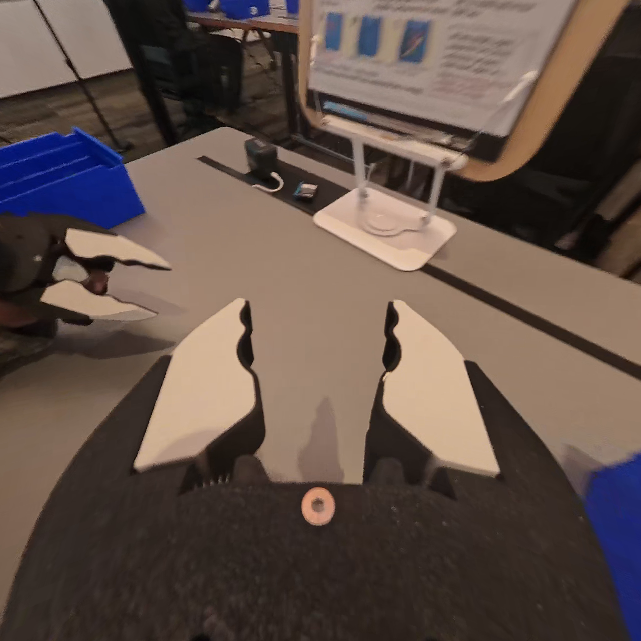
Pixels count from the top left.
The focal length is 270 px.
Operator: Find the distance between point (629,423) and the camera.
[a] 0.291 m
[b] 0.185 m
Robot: a
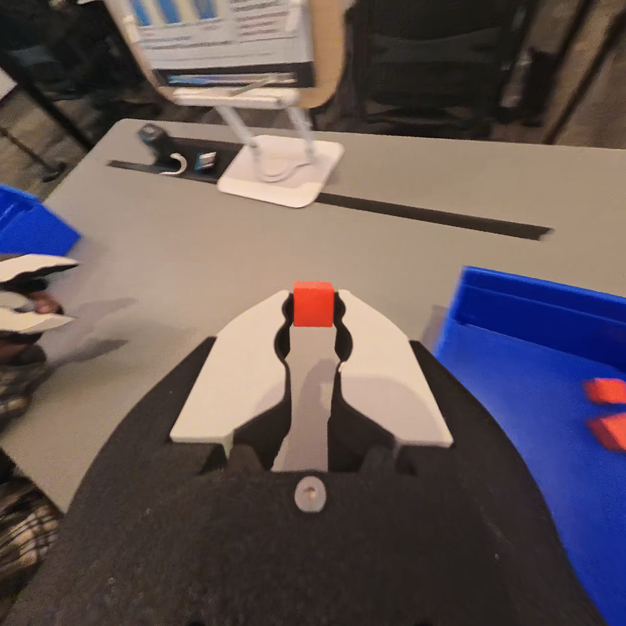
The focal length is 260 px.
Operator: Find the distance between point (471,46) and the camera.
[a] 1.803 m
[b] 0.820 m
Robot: b
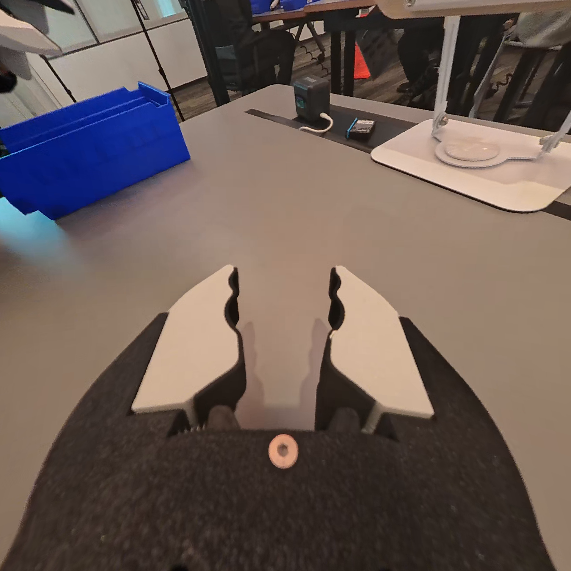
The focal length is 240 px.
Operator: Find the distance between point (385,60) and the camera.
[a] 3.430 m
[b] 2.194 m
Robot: b
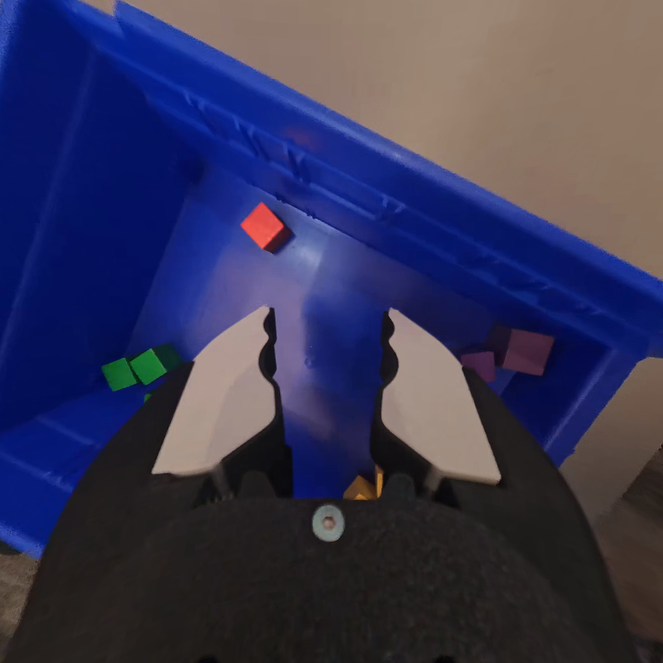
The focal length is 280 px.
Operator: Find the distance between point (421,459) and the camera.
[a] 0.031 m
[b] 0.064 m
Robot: b
